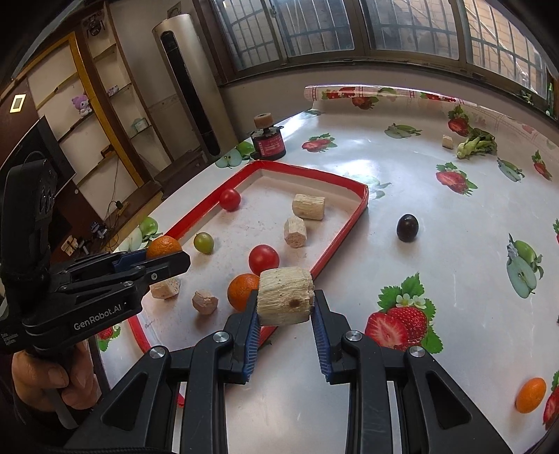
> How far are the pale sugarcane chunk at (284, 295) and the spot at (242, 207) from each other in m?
0.234
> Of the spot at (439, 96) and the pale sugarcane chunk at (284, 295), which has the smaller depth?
pale sugarcane chunk at (284, 295)
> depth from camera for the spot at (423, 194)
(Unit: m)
0.248
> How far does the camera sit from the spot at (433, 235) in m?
0.204
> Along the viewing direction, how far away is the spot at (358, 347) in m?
0.069
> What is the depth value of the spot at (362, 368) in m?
0.058
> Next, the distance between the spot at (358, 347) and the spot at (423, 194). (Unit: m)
0.264
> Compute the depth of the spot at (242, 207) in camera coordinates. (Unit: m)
0.316
